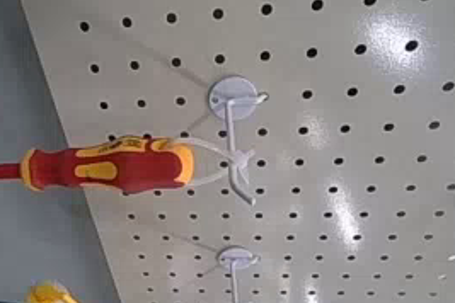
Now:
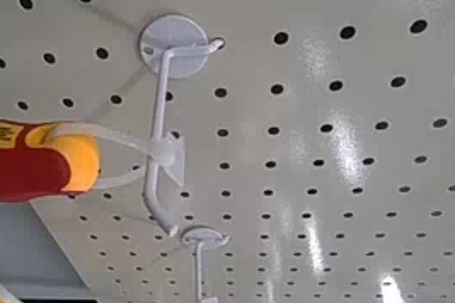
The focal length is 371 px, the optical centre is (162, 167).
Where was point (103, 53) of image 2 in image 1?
[181, 101]
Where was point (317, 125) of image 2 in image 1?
[331, 158]
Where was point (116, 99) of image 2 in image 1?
[185, 134]
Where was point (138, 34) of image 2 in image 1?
[209, 89]
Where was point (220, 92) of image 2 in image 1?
[262, 131]
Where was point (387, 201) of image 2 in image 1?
[388, 225]
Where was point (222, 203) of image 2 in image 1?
[255, 224]
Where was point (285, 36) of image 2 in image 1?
[310, 93]
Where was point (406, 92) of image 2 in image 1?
[395, 134]
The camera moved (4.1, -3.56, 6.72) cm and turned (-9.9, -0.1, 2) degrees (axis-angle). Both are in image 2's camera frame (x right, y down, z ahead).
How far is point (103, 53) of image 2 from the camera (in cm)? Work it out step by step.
In image 1: (181, 101)
Lens distortion: small
With the camera's turn undone = (181, 101) rotated by (9.9, 0.1, -2) degrees = (179, 31)
Shift in x = 179 - 103 = 76 px
Pixels from centre = 179 - 162 = 17 px
Depth = (focal length × move right - pixels from centre × move ahead) / shift = (371 × 4.1 - 17 × 6.72) / 76 = (1521.1 - 114.24) / 76 = 1406.86 / 76 = 18.5 cm
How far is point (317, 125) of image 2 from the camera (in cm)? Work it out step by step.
In image 1: (331, 158)
Lens distortion: small
With the camera's turn undone = (331, 158) rotated by (9.9, 0.1, -2) degrees = (334, 87)
Shift in y = 87 - 125 = -38 px
Pixels from centre = 87 - 167 = -80 px
Depth = (focal length × move down - pixels from centre × move ahead) / shift = (371 × (-3.56) - (-80) × 6.72) / (-38) = (-1320.76 - (-537.6)) / (-38) = -783.16 / (-38) = 20.6 cm
